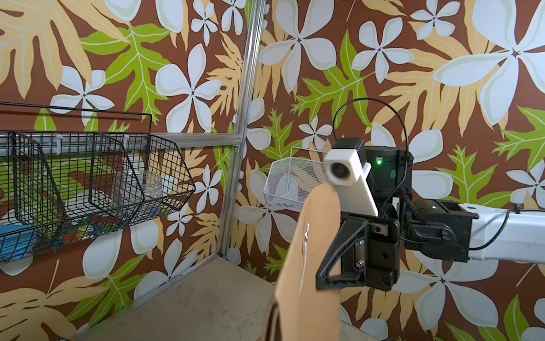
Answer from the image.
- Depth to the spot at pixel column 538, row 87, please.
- approximately 53.3 centimetres
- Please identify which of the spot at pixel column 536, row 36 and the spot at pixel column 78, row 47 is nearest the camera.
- the spot at pixel column 78, row 47
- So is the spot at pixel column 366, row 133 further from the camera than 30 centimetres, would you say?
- yes
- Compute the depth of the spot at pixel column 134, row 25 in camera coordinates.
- approximately 50.0 centimetres
